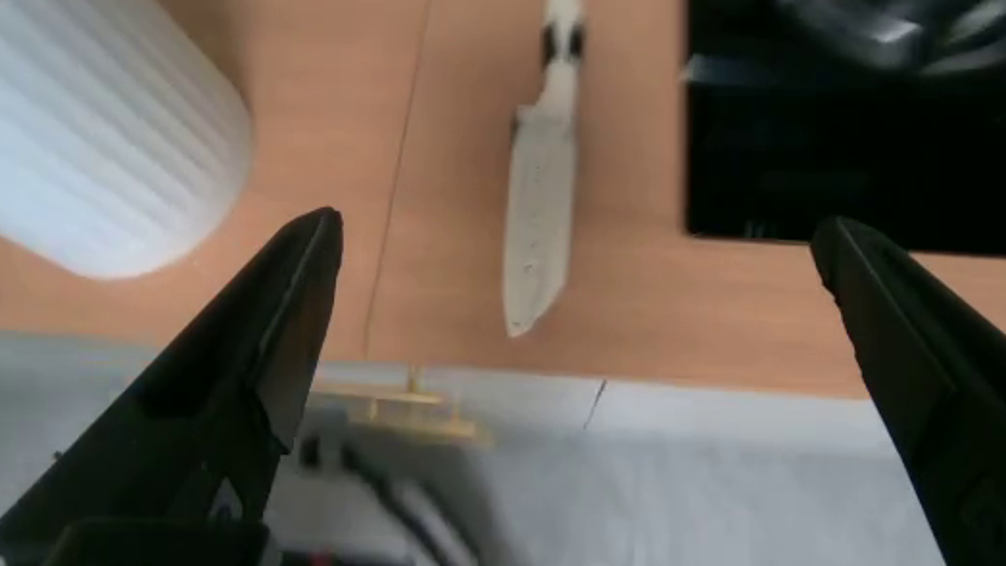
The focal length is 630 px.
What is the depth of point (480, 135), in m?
0.445
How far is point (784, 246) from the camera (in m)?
0.413
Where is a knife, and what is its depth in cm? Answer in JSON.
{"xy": [540, 188], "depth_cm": 41.4}
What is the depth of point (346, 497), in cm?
112.3
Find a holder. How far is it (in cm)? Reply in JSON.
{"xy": [70, 112], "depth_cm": 28.1}
